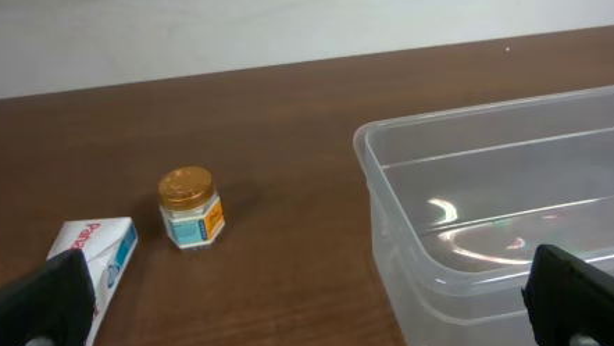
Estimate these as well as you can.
Q1. How far across, left or right, is the jar from the jaws?
A1. Left 87 mm.

Q2. The box near 595,173: nearer than 200 mm to the end effector's fingertips? Answer yes or no.
A2. No.

Q3. Distance of the jar from the lens?
A3. 318 mm.

